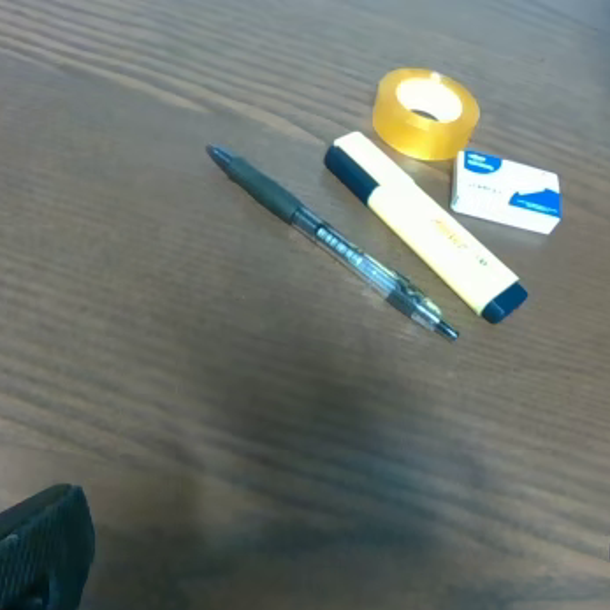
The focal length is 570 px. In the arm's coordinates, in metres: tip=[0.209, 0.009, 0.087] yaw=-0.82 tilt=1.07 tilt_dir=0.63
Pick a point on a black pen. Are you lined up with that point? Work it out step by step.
Black pen: pixel (276, 199)
Where the gripper would land, going straight down: (277, 604)
Error right in the picture ~ -0.014 m
Error up in the picture ~ 0.161 m
Picture right, in the arm's axes = (cos(yaw), sin(yaw)) = (cos(-0.82), sin(-0.82)) = (0.682, -0.731)
Picture up, in the arm's axes = (-sin(yaw), cos(yaw)) = (0.731, 0.682)
Move = error right * picture right + error up * picture up = -0.014 * (0.682, -0.731) + 0.161 * (0.731, 0.682) = (0.108, 0.120) m
Goal = tip + move = (0.209, 0.009) + (0.108, 0.120) = (0.317, 0.129) m
Distance to move = sqrt(0.108**2 + 0.120**2) = 0.161 m
Lined up (within 0.02 m)? 0.161 >= 0.02, so no
